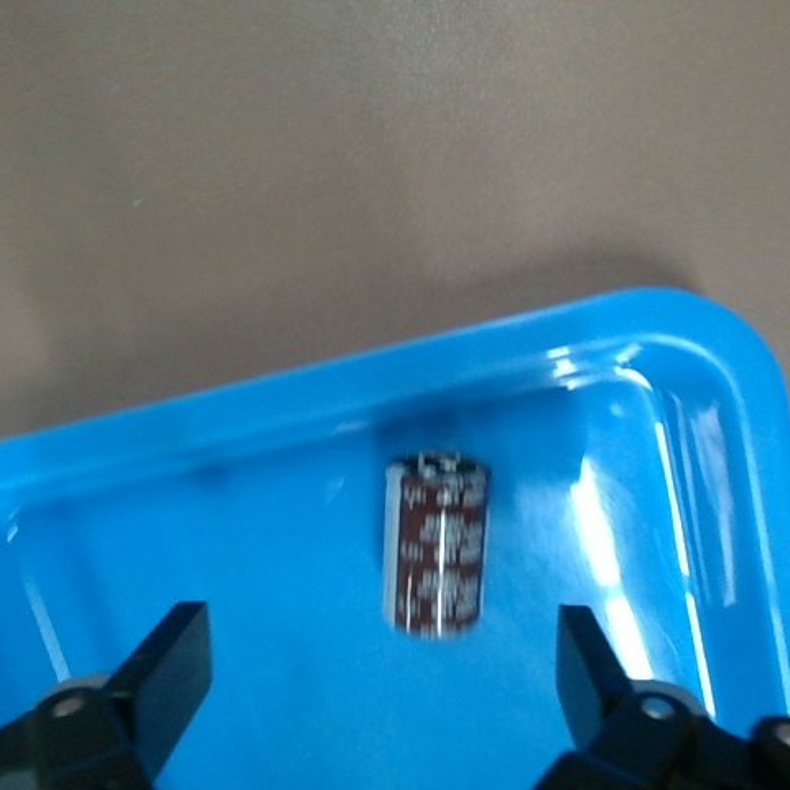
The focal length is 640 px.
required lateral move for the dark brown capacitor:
right
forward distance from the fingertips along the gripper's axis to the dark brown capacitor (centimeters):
1
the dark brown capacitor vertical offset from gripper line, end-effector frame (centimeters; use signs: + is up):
2
